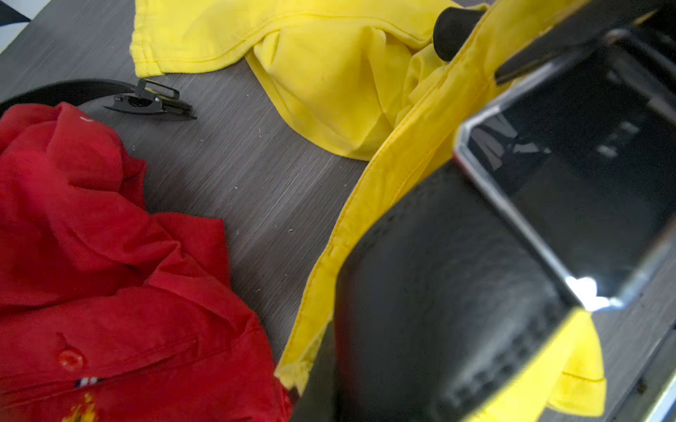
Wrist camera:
**How far away from the viewer does pixel x=607, y=366 sit? Use inches. Return JSON.**
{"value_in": 7.9}

**Tell me the distance between the camera and pixel x=79, y=127. Use inches. Return JSON.**
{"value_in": 6.7}

**the depth at pixel x=90, y=103? Use inches. Return JSON.**
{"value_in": 10.4}

**Which object has the greater depth, pixel x=134, y=237 or pixel x=241, y=58? Return JSON.**
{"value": "pixel x=241, y=58"}

**In this picture, how far from the camera is pixel x=137, y=48? Use inches. Return JSON.**
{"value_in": 10.1}

**Need depth of pixel x=417, y=54 from the camera. Use inches. Return JSON.**
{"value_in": 7.3}

**How far is it from pixel x=241, y=58 over to pixel x=417, y=54? Use inches. Return JSON.**
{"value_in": 7.4}

